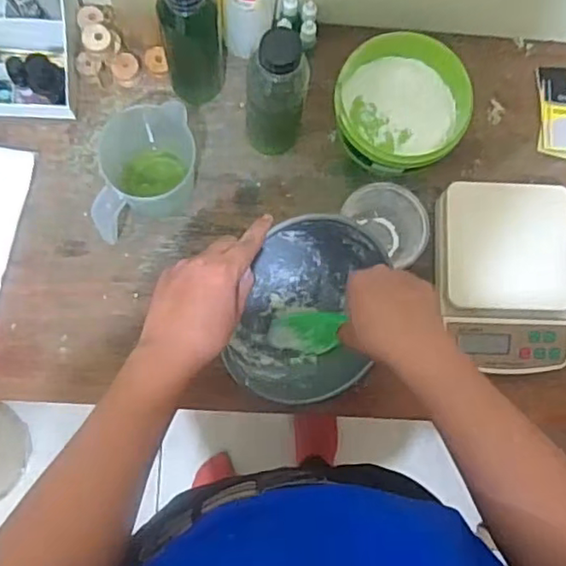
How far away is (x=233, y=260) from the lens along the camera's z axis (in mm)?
524

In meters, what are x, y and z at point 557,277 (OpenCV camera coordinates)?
(0.319, -0.005, 0.713)

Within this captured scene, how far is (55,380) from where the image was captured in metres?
0.70

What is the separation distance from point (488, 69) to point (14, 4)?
0.58 metres

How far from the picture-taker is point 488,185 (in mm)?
724

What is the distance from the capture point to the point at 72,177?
0.75 metres

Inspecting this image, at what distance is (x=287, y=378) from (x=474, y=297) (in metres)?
0.24

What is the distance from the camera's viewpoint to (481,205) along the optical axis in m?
0.72

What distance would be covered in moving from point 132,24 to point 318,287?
37.6 cm

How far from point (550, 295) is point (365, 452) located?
762 mm

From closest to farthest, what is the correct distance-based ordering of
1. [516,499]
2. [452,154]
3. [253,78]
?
[516,499] < [253,78] < [452,154]

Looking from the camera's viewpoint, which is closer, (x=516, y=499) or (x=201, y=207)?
(x=516, y=499)

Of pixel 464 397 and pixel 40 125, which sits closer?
pixel 464 397

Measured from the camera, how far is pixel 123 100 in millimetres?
778

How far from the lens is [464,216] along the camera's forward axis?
2.350ft

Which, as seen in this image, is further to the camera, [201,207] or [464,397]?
[201,207]

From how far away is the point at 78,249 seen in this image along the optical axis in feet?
2.38

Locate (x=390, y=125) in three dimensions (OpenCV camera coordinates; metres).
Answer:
(0.134, -0.194, 0.781)

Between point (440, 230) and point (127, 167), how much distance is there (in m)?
0.38

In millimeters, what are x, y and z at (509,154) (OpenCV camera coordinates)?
(286, -160, 788)

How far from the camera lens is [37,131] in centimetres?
75.8

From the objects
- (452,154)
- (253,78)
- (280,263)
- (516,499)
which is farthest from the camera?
(452,154)

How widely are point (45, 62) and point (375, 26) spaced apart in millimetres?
408
